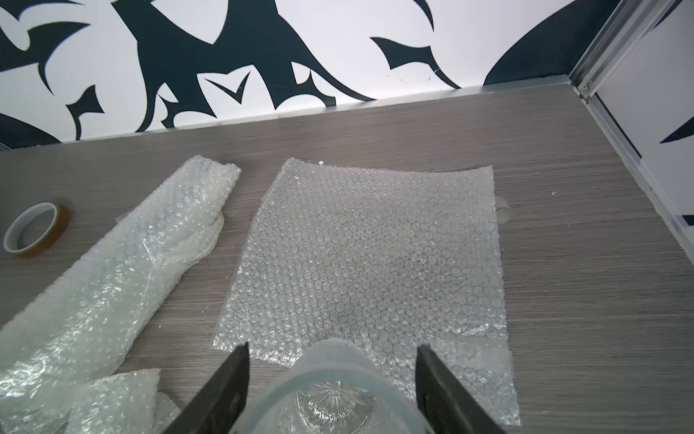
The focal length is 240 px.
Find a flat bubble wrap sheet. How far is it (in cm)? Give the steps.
Pixel: (368, 255)
Opposite edges: (249, 231), (504, 297)
Size in pixels = √((504 - 249)² + (297 - 231)²) = 263 px
True size ≈ 31.4 cm
Distance = focal length · true size / size in pixels = 240 · 31.4 / 263 = 28.7 cm
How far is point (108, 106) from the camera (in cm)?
47.2
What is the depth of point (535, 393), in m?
0.22
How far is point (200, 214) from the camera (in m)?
0.29
